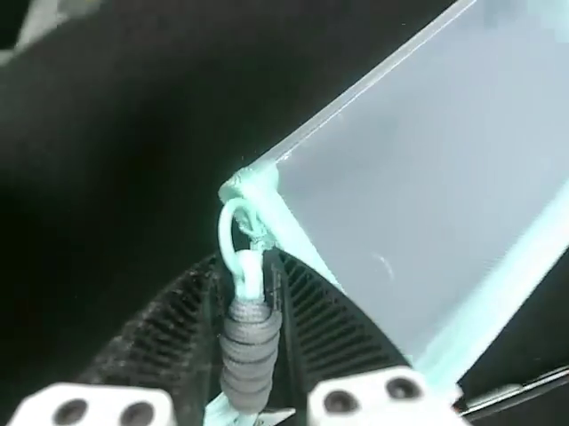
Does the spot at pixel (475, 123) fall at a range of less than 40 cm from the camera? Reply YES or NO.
YES
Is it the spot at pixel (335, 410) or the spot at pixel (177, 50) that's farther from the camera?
The spot at pixel (177, 50)
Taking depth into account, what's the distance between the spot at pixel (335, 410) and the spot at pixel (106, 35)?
18.3 cm
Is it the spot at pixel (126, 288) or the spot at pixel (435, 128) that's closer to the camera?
The spot at pixel (126, 288)
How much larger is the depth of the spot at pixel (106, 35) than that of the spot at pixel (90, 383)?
10.7 cm
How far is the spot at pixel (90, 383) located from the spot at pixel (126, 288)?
11.1 cm
